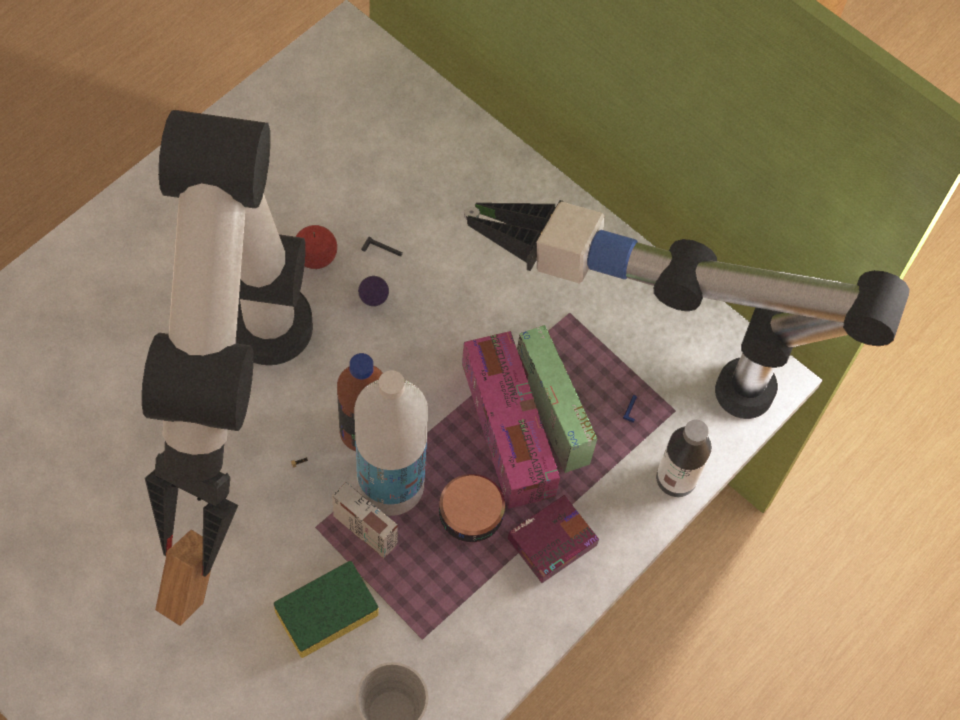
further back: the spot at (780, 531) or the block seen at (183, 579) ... the spot at (780, 531)
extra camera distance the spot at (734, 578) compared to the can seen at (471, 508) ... 0.66 m
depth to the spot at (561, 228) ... 2.05 m
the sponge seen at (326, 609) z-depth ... 2.02 m
